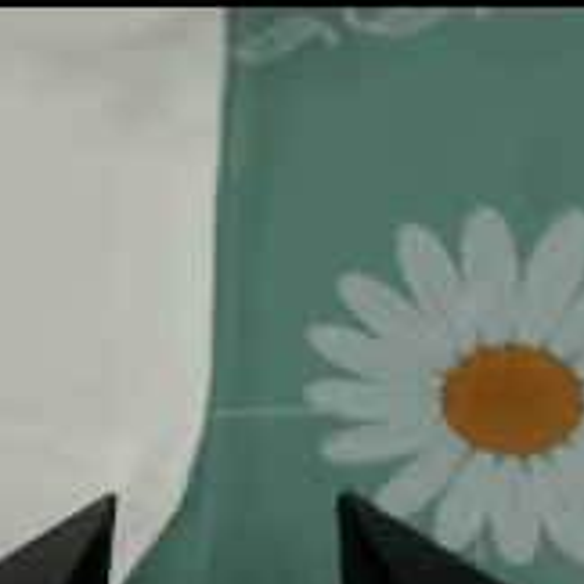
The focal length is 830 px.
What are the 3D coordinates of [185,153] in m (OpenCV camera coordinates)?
(-0.031, -0.040, 0.242)

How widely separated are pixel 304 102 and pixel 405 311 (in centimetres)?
6.5

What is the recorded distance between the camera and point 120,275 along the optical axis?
0.262 metres

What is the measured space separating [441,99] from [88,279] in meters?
0.122

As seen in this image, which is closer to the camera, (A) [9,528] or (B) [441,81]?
(B) [441,81]

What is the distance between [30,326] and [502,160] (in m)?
0.162

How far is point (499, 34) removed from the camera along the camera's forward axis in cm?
21.0

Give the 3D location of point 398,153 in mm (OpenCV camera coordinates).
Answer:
(28, -37, 226)

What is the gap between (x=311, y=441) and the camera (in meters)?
0.268

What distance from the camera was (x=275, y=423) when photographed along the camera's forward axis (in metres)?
0.270

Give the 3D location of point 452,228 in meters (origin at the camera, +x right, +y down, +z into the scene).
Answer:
(0.043, -0.017, 0.229)

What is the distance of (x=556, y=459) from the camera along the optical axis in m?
0.247

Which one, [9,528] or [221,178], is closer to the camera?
[221,178]

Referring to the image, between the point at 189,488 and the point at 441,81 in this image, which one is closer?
the point at 441,81

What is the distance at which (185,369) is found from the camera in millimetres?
270

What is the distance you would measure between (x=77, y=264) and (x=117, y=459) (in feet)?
0.249

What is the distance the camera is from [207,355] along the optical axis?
0.873 ft

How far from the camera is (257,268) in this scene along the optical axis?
0.249 metres

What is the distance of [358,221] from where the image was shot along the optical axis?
0.235m

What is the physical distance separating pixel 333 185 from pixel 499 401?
79mm

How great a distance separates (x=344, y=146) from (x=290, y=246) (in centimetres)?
3.3
